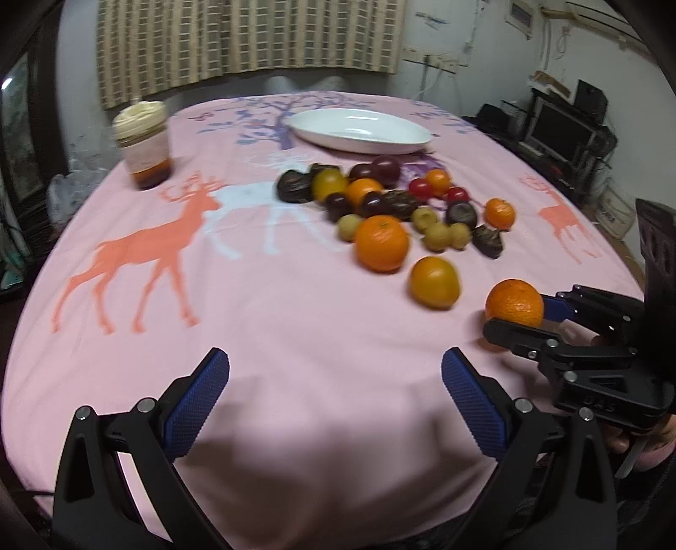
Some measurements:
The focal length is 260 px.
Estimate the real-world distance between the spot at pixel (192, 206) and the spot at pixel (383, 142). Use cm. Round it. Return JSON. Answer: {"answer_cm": 26}
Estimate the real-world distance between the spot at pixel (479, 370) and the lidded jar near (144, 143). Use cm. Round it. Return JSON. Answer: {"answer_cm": 43}
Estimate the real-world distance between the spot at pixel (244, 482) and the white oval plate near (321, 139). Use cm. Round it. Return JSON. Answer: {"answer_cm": 39}
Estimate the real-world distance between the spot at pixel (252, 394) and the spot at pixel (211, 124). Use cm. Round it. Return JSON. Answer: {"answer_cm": 58}
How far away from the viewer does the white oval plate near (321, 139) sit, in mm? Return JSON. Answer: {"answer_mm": 338}
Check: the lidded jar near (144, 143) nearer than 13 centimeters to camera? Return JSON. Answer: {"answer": false}
